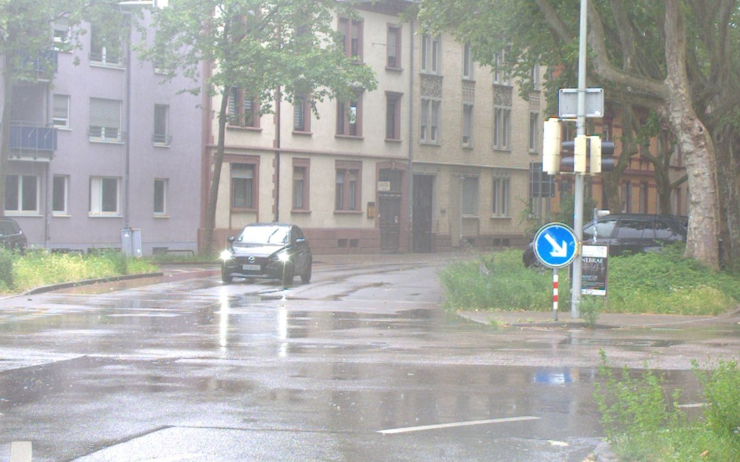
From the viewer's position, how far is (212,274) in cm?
7246

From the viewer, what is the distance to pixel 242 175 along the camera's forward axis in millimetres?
74102

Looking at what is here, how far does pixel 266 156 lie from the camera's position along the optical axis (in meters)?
75.5

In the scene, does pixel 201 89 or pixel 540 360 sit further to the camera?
pixel 201 89

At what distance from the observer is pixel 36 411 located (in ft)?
97.7

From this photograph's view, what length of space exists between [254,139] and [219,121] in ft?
7.68

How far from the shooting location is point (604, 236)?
2760 centimetres

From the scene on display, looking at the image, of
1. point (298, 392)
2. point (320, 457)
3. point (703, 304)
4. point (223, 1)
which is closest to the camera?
point (320, 457)

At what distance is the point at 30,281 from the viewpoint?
3525 cm

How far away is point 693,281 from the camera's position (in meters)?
34.9

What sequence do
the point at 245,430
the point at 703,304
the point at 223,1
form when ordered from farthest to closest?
the point at 223,1 > the point at 703,304 > the point at 245,430

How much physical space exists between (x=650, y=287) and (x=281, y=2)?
31.1m

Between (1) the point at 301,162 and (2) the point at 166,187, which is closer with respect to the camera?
(2) the point at 166,187

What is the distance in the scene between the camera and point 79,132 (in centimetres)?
6567

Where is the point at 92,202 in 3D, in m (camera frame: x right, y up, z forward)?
(-9.96, 1.02, 66.35)

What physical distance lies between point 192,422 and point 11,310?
18.0m

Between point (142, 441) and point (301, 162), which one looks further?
point (301, 162)

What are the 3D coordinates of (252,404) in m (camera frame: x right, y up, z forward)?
(-0.87, -1.28, 13.70)

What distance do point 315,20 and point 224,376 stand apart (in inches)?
1919

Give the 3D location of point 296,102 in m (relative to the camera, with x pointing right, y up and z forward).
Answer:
(-3.08, 5.32, 77.42)

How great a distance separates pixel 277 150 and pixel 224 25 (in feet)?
37.2

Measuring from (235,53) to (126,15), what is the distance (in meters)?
9.43

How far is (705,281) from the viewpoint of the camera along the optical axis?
115 feet
